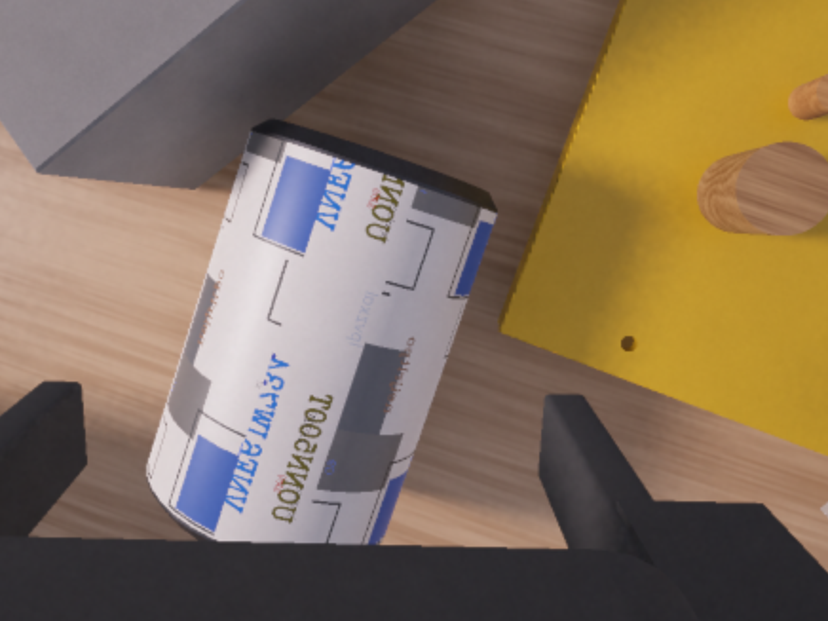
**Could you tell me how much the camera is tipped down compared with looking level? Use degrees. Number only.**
80

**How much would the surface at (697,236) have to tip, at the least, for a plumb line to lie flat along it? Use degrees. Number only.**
90

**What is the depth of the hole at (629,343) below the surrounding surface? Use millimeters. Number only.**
5

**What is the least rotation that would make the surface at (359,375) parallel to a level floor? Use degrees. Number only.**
29

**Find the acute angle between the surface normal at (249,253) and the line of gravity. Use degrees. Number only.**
30

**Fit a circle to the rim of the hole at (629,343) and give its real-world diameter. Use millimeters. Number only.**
5

